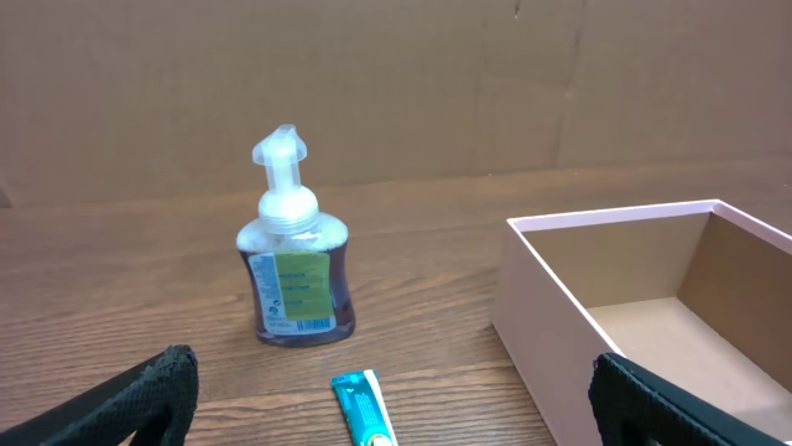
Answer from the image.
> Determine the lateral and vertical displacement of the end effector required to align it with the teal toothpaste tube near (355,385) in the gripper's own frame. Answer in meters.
0.029 meters to the left; 0.157 meters down
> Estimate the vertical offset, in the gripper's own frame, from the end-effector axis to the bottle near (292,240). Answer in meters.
0.060 meters down
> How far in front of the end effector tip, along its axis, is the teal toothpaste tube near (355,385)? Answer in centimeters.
13.6 centimeters
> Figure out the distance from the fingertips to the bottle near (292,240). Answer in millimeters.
199 millimeters
